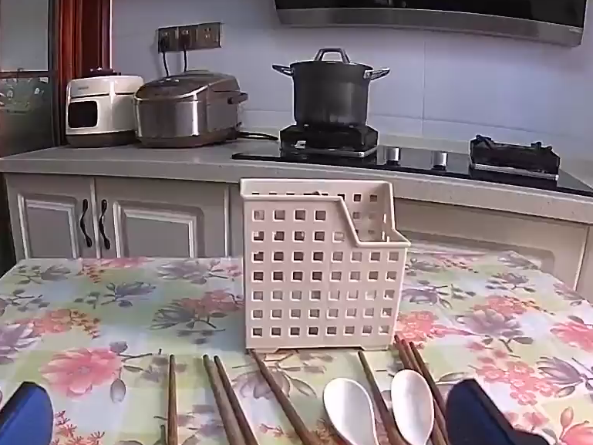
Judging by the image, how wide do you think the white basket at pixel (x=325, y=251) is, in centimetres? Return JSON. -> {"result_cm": 14.3}
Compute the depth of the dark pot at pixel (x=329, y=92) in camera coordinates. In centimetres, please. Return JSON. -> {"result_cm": 107.8}
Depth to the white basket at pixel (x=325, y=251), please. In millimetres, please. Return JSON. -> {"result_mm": 403}
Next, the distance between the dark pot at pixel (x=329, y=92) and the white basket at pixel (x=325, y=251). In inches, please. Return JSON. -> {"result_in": 31.0}
